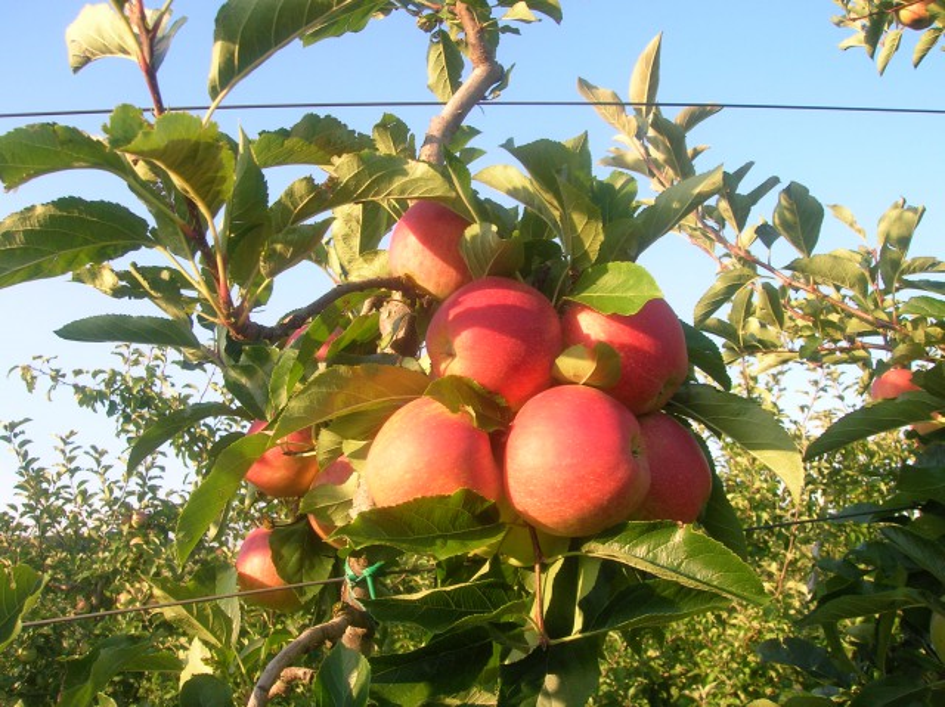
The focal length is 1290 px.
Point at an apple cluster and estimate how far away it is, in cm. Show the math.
Pixel: (548, 422)
Edge pixels: (282, 440), (699, 445)
Size in pixels = √((699 − 282)² + (445 − 440)²) = 417 px
Physical size ≈ 22.0 cm
Distance from the camera = focal length × physical size / size in pixels = 1290 × 22.0 / 417 = 68.1 cm
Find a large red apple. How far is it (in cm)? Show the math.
Pixel: (575, 462)
Edge pixels: (564, 385), (585, 535)
Size in pixels = √((585 − 564)² + (535 − 385)²) = 151 px
Physical size ≈ 7.6 cm
Distance from the camera = focal length × physical size / size in pixels = 1290 × 7.6 / 151 = 64.9 cm
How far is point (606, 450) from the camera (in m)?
0.648
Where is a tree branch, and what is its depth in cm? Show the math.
Pixel: (318, 309)
Edge pixels: (235, 337), (405, 278)
Size in pixels = √((405 − 235)² + (337 − 278)²) = 180 px
Physical size ≈ 10.1 cm
Distance from the camera = focal length × physical size / size in pixels = 1290 × 10.1 / 180 = 72.4 cm
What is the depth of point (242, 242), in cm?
71.6
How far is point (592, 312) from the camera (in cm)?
70.7
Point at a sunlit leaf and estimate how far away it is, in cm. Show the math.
Pixel: (744, 428)
Edge pixels: (684, 387), (802, 470)
Size in pixels = √((802 − 684)² + (470 − 387)²) = 144 px
Physical size ≈ 8.2 cm
Distance from the camera = focal length × physical size / size in pixels = 1290 × 8.2 / 144 = 73.5 cm
